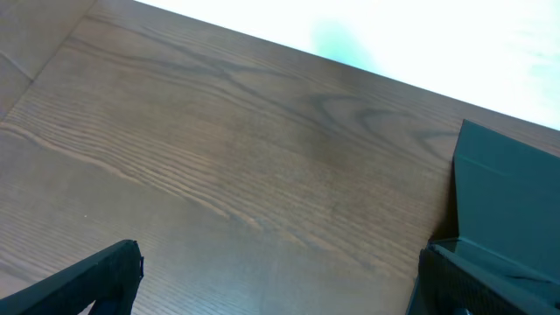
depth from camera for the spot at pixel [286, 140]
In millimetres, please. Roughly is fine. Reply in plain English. About 511 millimetres from the camera.
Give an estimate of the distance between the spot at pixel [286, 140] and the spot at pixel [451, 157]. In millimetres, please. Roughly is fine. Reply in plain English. roughly 297 millimetres
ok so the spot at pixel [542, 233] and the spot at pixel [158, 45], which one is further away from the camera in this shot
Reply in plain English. The spot at pixel [158, 45] is the farther one.
